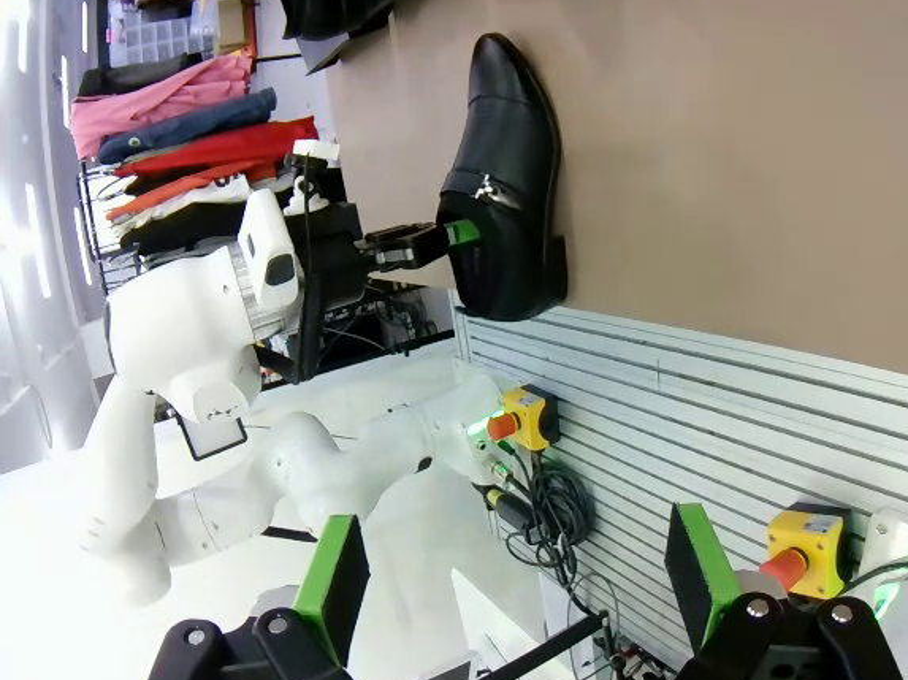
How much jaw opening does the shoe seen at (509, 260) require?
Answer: 0.102 meters
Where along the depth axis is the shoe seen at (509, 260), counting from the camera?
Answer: 0.497 meters
